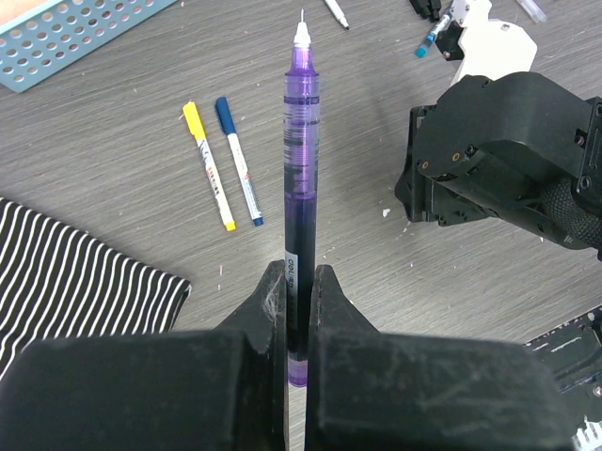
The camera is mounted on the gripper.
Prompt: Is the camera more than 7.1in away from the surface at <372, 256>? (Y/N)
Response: Y

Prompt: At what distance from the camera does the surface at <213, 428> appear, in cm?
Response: 3.2cm

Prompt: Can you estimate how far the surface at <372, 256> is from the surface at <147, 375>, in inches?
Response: 14.6in

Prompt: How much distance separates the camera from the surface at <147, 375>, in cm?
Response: 3.3cm

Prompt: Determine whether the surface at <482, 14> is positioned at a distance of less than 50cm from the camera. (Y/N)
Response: Y

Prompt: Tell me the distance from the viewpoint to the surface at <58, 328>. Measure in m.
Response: 0.343m

